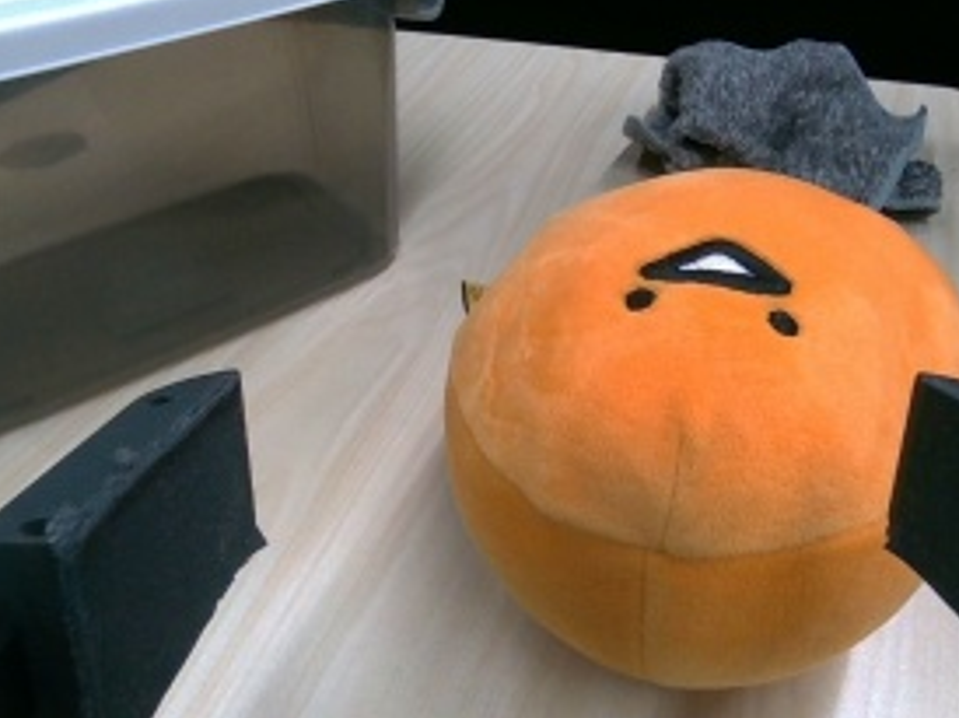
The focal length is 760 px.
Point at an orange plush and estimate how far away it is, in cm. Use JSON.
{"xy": [691, 425], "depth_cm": 13.1}
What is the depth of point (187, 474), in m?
0.081
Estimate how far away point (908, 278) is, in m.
0.159
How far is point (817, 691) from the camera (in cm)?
18.9
